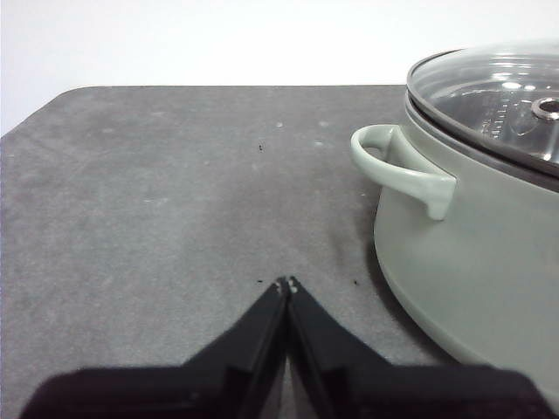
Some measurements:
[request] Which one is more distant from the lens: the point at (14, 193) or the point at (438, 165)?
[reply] Of the point at (14, 193) and the point at (438, 165), the one sitting further away is the point at (14, 193).
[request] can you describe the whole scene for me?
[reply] a dark grey, slightly speckled surface fills most of the view, with a plain white background behind it. on the right is part of a rounded pale grey-green pot with a loop handle and a see-through lid. the black fingers of a gripper poke in from the bottom, and the rest of the surface is mostly bare apart from a few tiny dark specks.
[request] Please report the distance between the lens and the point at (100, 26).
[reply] The z-distance from the camera to the point at (100, 26) is 67.1 centimeters.
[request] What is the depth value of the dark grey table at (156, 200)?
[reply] In camera coordinates, the dark grey table at (156, 200) has a depth of 39.3 centimeters.
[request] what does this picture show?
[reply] a pale grey-green pot with a clear lid sits at the right side of a dark grey surface, with black gripper fingers at the bottom edge.
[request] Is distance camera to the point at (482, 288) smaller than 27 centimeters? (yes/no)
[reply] Yes.
